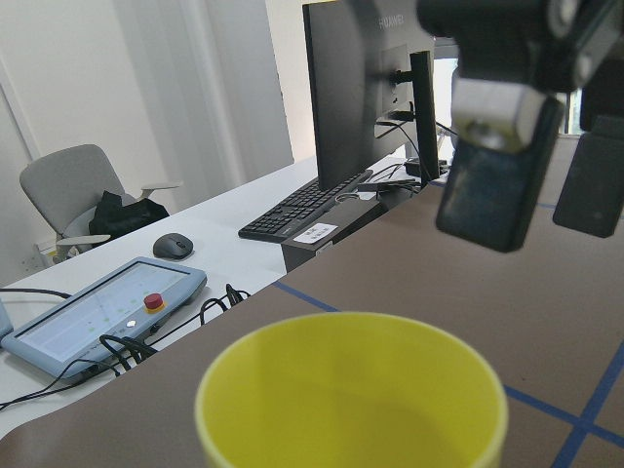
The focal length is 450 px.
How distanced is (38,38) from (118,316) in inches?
66.55

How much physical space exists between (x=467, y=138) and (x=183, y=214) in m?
1.157

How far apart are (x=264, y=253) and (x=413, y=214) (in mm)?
323

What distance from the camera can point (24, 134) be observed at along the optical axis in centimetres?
190.5

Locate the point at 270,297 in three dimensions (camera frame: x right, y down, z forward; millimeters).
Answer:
(-56, 83, 606)

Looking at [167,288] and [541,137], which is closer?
[541,137]

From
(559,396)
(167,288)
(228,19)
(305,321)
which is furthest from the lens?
(228,19)

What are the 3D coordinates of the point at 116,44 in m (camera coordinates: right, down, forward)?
(-0.908, -0.890, 2.098)

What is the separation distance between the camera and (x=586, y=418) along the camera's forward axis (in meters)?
0.369

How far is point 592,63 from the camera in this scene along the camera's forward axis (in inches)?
4.35

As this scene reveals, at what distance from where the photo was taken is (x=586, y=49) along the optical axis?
0.106m

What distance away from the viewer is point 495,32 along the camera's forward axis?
0.337ft

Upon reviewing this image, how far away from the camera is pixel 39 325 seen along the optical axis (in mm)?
765

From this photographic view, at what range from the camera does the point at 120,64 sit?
2.129 metres

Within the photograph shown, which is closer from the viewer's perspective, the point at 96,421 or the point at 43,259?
the point at 96,421

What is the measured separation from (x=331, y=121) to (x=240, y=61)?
1455mm

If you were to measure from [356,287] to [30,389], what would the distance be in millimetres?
491

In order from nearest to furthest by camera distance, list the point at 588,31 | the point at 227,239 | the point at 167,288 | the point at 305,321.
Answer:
the point at 588,31
the point at 305,321
the point at 167,288
the point at 227,239

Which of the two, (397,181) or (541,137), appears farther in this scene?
(397,181)

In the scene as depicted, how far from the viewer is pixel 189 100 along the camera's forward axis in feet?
7.585

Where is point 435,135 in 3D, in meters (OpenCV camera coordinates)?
(0.255, -0.209, 0.935)

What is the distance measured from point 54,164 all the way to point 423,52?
1353 mm

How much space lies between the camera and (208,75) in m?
2.129
